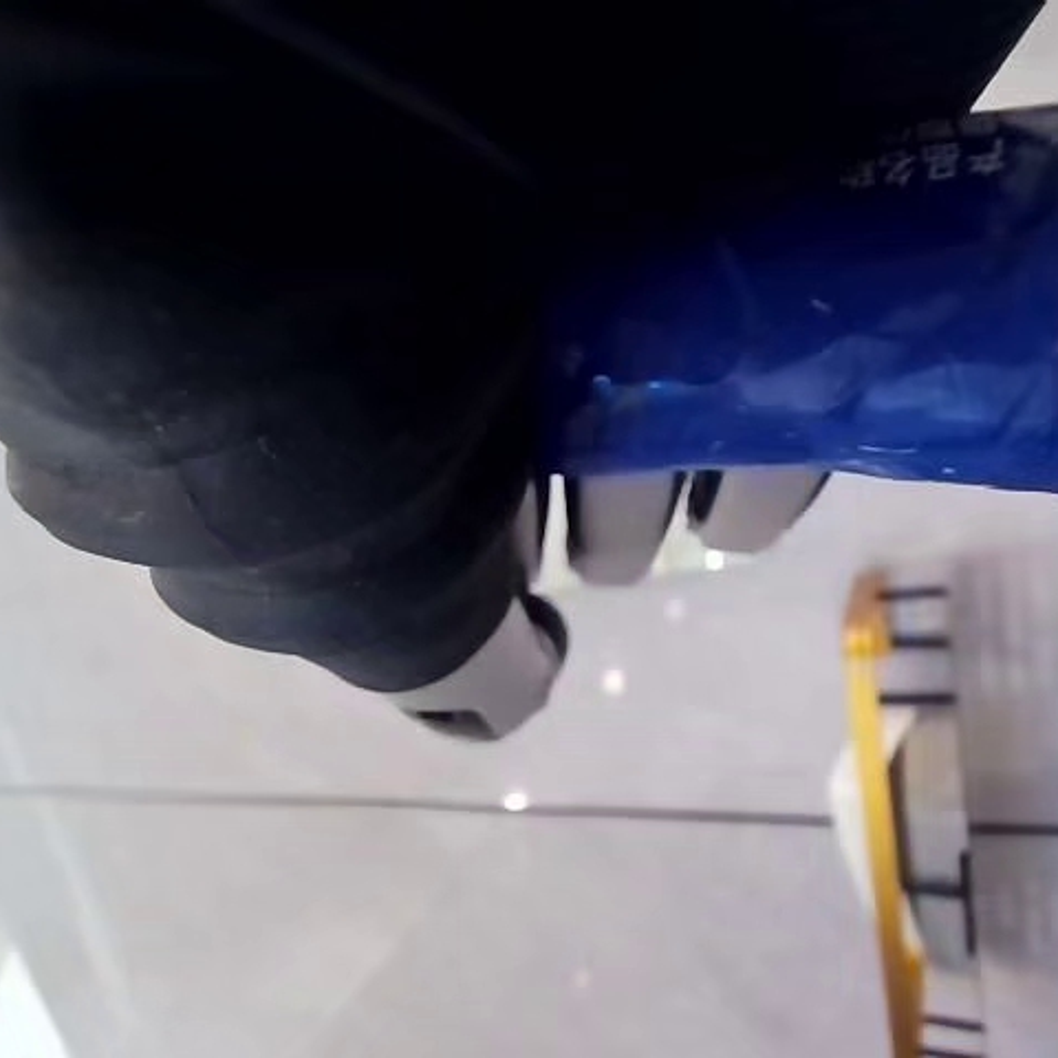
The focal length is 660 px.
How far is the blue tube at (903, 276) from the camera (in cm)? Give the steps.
True size: about 3.7 cm
Opposite edges: (903, 135), (903, 477)
Apparent size = 477 - 135 = 342 px
Distance from the camera = focal length * true size / apparent size = 660 * 3.7 / 342 = 7.1 cm
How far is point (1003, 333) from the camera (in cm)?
7.1
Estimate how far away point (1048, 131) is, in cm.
6.7
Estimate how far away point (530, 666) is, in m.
0.101
